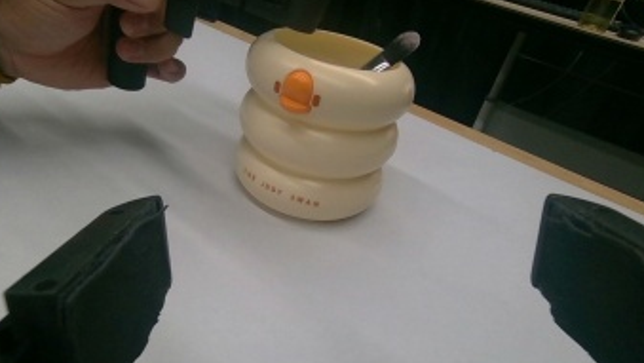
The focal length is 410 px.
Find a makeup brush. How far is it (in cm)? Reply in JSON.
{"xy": [401, 48], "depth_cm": 25.1}
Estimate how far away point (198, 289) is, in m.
0.200
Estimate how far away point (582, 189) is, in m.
0.409
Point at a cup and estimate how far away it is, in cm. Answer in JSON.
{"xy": [323, 107], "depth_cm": 21.4}
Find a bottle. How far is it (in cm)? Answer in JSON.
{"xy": [608, 0], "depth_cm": 110.3}
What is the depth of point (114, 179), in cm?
25.7
